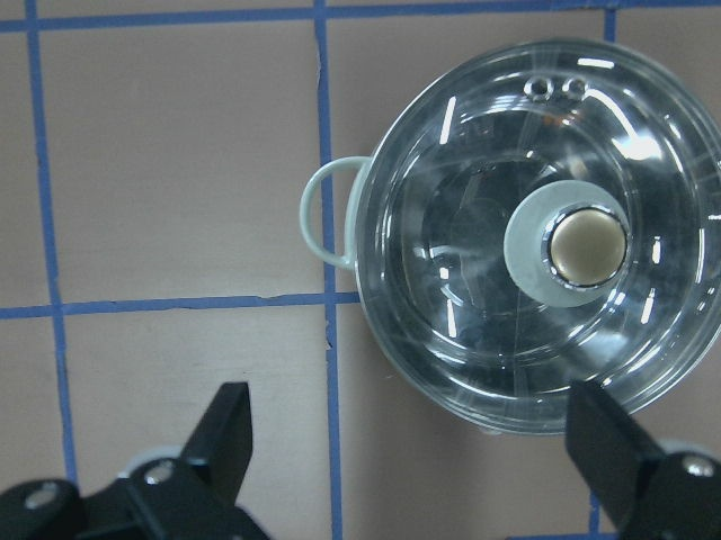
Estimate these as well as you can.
How far do you reckon the spot at (276,168) is from the spot at (454,83) (m)?

0.188 m

What distance is there between the spot at (3,313) and the spot at (328,478) (m)?

0.321 m

how far the spot at (295,270) from the spot at (38,96)
(Unit: m)

0.258 m

Where along the depth axis is the spot at (276,168), counting from the camera (m)?

0.448 m

In this image, is the spot at (295,270) over 1 m away from the camera?

no

Compared with the spot at (454,83), is the spot at (328,478) farther from the camera?

yes

What distance separates the spot at (3,313) from the camera (m)?

0.457 m

